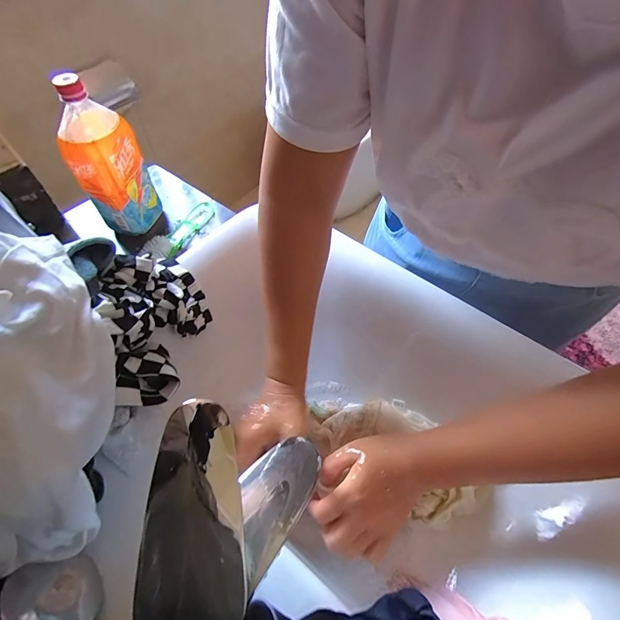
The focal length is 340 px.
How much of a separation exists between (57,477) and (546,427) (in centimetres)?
33.2

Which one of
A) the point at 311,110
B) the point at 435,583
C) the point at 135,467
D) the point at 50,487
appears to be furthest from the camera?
the point at 435,583

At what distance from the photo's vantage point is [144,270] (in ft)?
1.159

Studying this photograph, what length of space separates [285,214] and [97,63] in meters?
1.022

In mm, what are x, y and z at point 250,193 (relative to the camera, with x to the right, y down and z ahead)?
(-308, -603, 1763)

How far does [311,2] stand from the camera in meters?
0.203

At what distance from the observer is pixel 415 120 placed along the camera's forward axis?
0.735 feet

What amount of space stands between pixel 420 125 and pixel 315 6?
0.094 meters

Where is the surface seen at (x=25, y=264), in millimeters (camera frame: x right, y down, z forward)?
(-194, -31, 232)

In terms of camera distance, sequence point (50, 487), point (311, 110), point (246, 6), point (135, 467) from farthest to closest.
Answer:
1. point (246, 6)
2. point (135, 467)
3. point (311, 110)
4. point (50, 487)

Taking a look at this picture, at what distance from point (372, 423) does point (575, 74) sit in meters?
0.328

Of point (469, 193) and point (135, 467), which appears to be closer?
point (469, 193)

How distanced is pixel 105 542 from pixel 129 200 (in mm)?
456

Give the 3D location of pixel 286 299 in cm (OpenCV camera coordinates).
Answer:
(-2.5, -1.1, 35.3)

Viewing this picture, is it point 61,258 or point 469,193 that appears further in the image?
point 61,258

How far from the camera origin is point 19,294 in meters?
0.222

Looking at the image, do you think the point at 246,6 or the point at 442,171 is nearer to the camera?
the point at 442,171

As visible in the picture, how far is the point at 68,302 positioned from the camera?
23.6 centimetres

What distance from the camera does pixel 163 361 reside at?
35.2 cm

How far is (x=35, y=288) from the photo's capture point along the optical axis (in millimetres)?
227

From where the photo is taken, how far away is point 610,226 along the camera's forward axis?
7.77 inches

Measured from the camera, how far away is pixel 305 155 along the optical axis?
30.5 centimetres

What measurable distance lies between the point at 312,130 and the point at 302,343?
0.663ft
